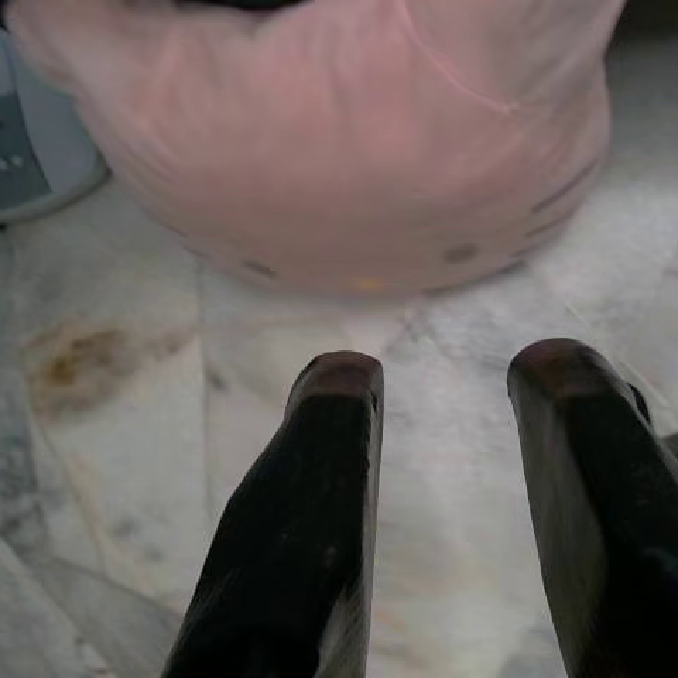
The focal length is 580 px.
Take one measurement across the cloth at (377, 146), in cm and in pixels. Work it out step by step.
Real size ≈ 39.5 cm
Opposite edges: (99, 146), (606, 146)
Size in the image = 606 − 99 = 507 px
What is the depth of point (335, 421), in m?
0.072
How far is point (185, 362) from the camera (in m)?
0.692
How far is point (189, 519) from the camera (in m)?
0.687
